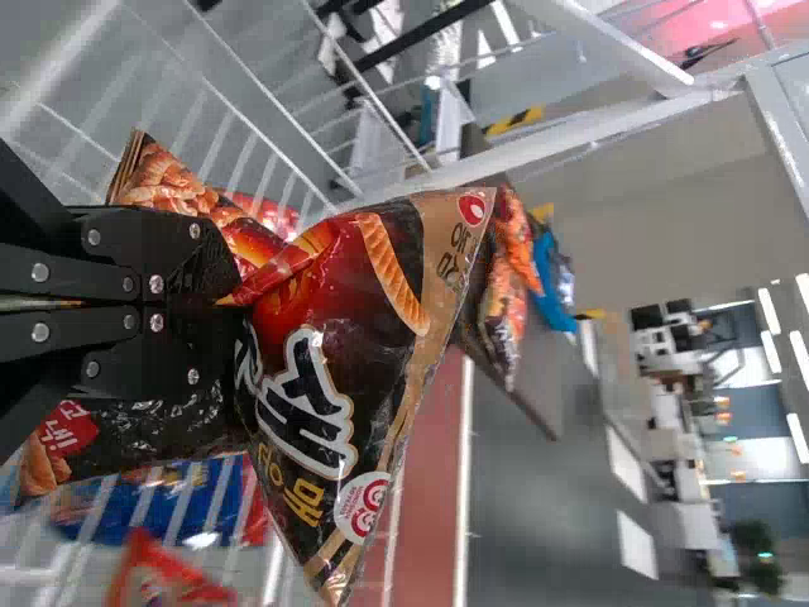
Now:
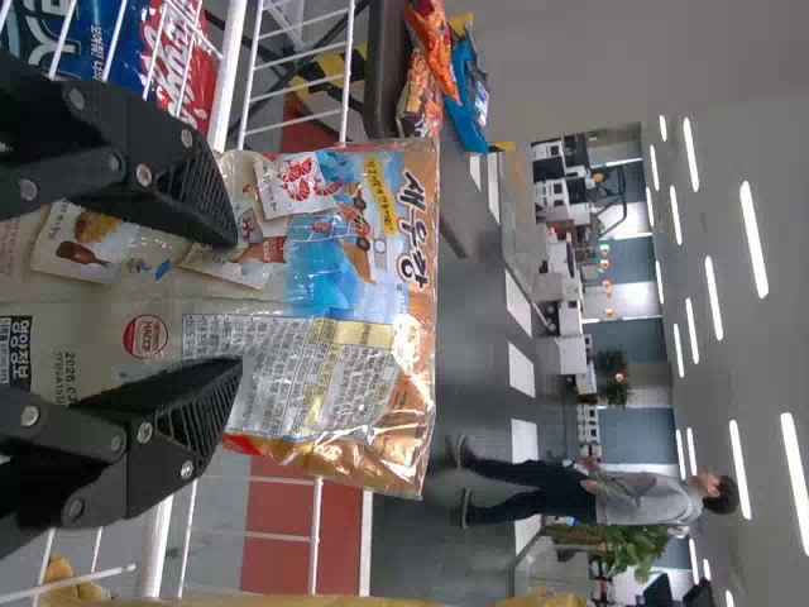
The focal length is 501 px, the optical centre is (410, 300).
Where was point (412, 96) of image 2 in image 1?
[494, 300]
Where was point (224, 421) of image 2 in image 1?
moved
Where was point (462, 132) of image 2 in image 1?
[547, 314]
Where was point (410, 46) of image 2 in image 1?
[490, 251]
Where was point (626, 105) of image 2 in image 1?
[720, 274]
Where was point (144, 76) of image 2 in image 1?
hidden
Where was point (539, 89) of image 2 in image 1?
[624, 262]
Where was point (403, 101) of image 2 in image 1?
[485, 306]
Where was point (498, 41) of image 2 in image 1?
[579, 224]
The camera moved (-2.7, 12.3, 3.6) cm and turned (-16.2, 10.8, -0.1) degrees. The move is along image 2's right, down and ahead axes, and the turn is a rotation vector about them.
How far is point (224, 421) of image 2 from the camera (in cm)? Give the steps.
Same point in image 1: it moved, so can't triangulate
Estimated depth ~ 15.6 cm
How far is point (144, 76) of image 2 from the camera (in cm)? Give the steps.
Same point in image 1: hidden, so can't triangulate
Estimated depth ~ 30.6 cm
